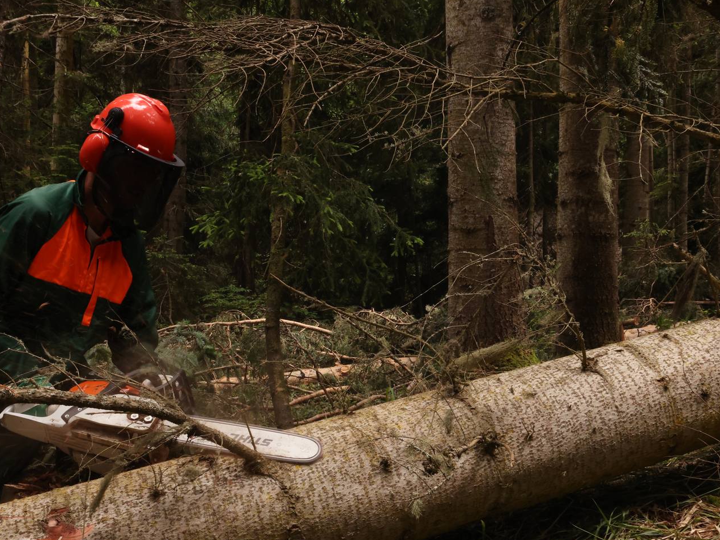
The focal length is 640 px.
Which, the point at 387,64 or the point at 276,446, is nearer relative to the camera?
the point at 276,446

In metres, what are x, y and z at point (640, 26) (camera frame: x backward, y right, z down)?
(-3.51, 1.42, -1.24)

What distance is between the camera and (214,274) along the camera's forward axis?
908 centimetres

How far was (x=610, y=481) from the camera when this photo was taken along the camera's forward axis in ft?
8.03

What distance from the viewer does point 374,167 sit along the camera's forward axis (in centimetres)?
696

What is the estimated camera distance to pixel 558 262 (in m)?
3.79

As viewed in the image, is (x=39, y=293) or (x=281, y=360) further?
(x=281, y=360)

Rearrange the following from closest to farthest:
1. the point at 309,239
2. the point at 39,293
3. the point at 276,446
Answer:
the point at 276,446, the point at 39,293, the point at 309,239

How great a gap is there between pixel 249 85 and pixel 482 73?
2399 millimetres

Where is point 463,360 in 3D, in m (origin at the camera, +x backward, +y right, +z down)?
(-2.46, 0.38, 0.35)

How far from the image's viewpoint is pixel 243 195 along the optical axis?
4.45m

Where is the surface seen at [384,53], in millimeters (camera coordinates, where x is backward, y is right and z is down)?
(-2666, 90, -876)

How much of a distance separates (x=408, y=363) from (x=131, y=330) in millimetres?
1231

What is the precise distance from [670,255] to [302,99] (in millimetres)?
4194

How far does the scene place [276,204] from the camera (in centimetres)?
385

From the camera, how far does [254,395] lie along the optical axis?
3847mm

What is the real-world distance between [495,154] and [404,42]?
1.38 meters

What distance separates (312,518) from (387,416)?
1.47 ft

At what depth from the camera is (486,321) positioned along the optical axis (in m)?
3.52

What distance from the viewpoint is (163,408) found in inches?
68.3

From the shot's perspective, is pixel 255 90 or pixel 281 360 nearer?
pixel 281 360

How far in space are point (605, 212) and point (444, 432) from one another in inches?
82.8

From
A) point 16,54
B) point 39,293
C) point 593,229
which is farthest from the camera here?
point 16,54
